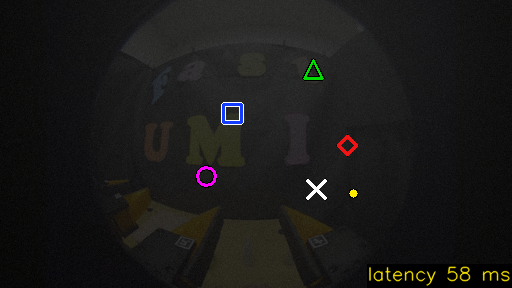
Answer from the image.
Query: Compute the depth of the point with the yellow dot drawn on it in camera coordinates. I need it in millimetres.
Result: Approx. 744 millimeters
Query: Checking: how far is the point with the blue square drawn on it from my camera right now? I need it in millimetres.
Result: Approx. 773 millimeters
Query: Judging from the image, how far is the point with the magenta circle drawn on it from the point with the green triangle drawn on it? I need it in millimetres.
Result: Approx. 1092 millimeters
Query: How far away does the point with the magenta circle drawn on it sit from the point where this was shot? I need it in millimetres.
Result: Approx. 743 millimeters
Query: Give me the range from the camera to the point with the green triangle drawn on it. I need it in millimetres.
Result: Approx. 815 millimeters
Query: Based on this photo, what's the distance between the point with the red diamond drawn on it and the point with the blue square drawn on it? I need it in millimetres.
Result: Approx. 763 millimeters
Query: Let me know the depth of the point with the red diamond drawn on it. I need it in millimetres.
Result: Approx. 791 millimeters
